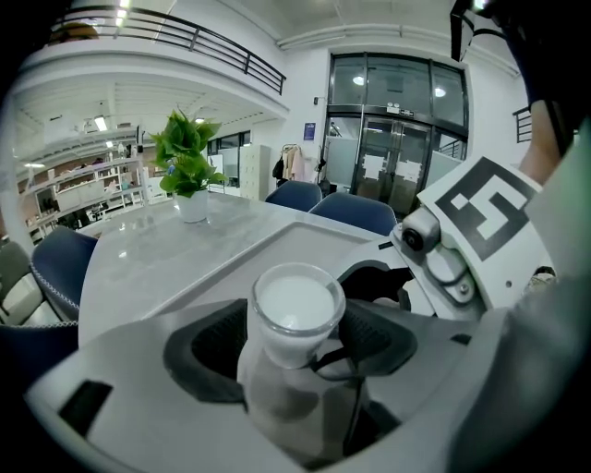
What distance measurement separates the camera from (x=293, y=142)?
11.105 ft

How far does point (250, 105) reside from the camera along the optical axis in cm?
244.1

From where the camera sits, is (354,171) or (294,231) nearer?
(294,231)

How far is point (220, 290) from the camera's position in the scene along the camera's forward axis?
170 millimetres

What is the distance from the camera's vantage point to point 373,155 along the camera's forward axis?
111.95 inches

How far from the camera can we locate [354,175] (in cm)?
321.7

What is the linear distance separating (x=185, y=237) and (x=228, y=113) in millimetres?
4705

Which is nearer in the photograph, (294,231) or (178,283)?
(178,283)

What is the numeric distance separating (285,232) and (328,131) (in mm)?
3969

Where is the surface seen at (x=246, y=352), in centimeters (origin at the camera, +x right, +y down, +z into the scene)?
(-4.9, 11.9, 11.0)

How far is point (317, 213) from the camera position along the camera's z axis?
60.9 cm

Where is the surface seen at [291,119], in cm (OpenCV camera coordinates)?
(-9.9, -307.6, 316.8)

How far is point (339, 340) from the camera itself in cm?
13.2

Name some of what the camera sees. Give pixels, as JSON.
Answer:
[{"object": "cup", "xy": [296, 305]}]

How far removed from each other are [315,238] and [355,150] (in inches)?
144.20

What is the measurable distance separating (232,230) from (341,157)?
369.0 centimetres

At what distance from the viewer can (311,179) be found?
3.281 meters

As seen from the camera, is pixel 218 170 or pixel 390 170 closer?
pixel 390 170
